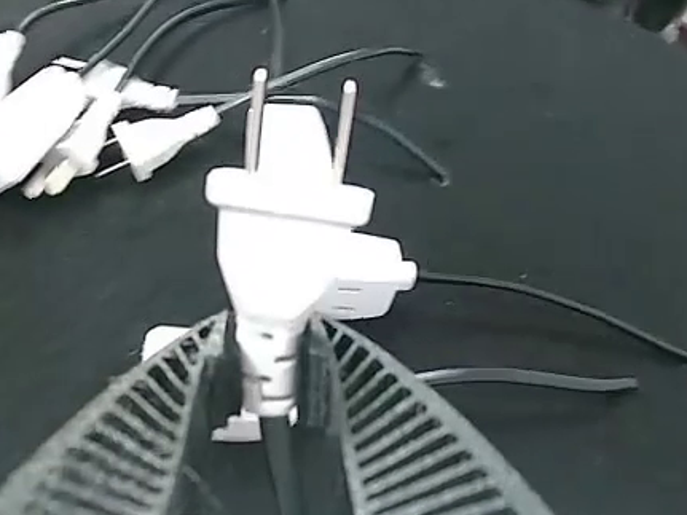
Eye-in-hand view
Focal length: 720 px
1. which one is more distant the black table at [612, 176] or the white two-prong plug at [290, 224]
The black table
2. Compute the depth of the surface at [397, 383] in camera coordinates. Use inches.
~4.1 in
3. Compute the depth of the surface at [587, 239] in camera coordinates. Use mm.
~317 mm
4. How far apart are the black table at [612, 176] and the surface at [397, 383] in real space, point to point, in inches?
~10.7 in
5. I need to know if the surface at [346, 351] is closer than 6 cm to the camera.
No
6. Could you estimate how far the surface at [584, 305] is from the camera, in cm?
~29.4 cm
